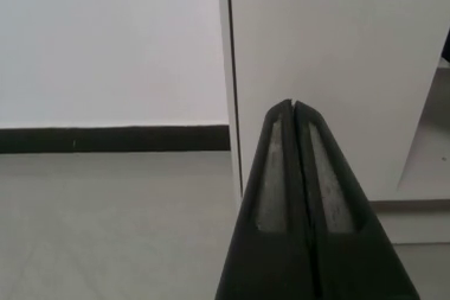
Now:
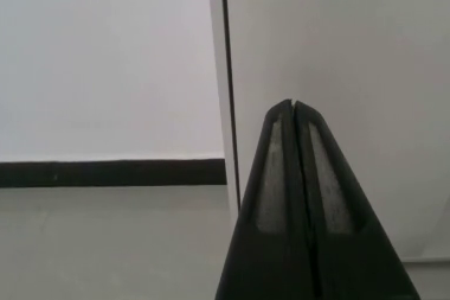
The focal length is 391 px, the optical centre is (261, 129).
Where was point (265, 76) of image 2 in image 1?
[262, 19]
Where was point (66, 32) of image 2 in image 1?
[90, 6]
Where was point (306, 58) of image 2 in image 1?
[293, 4]
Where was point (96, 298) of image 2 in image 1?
[114, 241]
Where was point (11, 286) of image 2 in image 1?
[38, 232]
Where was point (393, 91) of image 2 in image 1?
[363, 34]
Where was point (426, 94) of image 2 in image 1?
[389, 37]
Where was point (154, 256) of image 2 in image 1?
[164, 208]
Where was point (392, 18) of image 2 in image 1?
out of view
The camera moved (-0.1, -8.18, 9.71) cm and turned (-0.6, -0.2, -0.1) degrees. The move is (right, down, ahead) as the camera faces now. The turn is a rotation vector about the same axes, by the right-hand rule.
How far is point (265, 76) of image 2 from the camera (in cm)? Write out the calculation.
In image 1: (262, 19)
Lens distortion: small
Corrected for the turn = (262, 19) rotated by (0.6, 0.2, 0.1) degrees = (264, 15)
Parallax in y = 15 - 76 = -61 px
Pixels from centre = 15 - 129 = -114 px
Depth = (focal length * move down - pixels from centre * move ahead) / parallax = (391 * (-8.18) - (-114) * 9.71) / (-61) = (-3198.38 - (-1106.94)) / (-61) = -2091.44 / (-61) = 34.3 cm
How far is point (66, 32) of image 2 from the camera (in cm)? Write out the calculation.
In image 1: (90, 6)
Lens distortion: small
Corrected for the turn = (90, 6) rotated by (0.6, 0.2, 0.1) degrees = (91, 1)
Parallax in y = 1 - 32 = -31 px
Pixels from centre = 1 - 129 = -128 px
Depth = (focal length * move down - pixels from centre * move ahead) / parallax = (391 * (-8.18) - (-128) * 9.71) / (-31) = (-3198.38 - (-1242.88)) / (-31) = -1955.5 / (-31) = 63.1 cm
